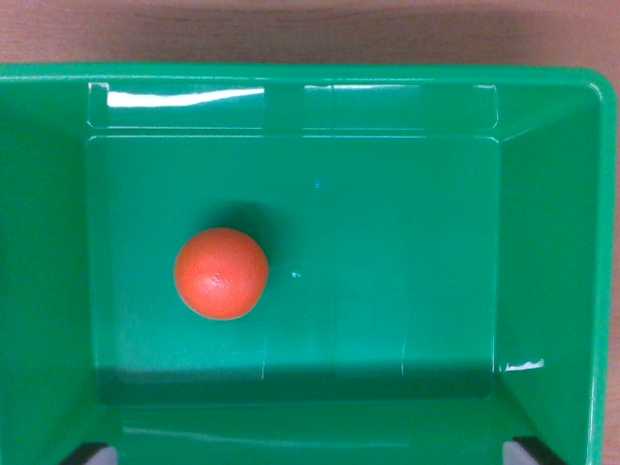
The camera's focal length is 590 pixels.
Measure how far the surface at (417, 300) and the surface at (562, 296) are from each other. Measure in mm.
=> 126
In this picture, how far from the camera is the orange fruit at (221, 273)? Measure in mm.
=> 438
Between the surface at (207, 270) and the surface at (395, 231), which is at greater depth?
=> surface at (395, 231)
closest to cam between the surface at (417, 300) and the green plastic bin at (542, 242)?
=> green plastic bin at (542, 242)
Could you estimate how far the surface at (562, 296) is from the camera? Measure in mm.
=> 422
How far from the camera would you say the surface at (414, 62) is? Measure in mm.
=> 498
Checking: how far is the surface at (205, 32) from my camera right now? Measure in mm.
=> 488
